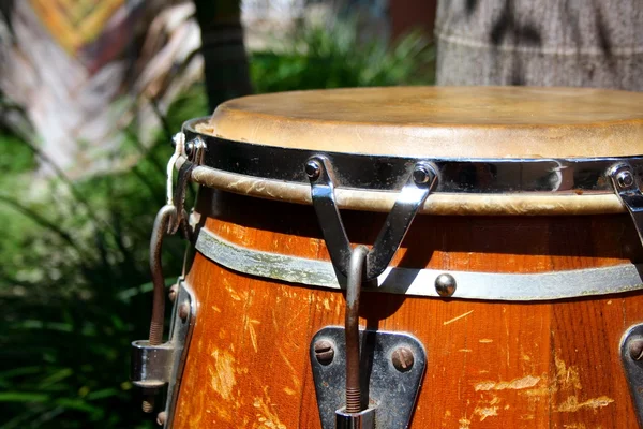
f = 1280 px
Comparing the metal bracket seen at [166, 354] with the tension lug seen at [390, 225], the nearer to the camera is the tension lug.
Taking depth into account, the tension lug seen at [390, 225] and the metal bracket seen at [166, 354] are 16 centimetres apart.
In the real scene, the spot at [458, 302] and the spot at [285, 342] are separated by 8 centimetres, point to point.
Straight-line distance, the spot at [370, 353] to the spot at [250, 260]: 8 centimetres.
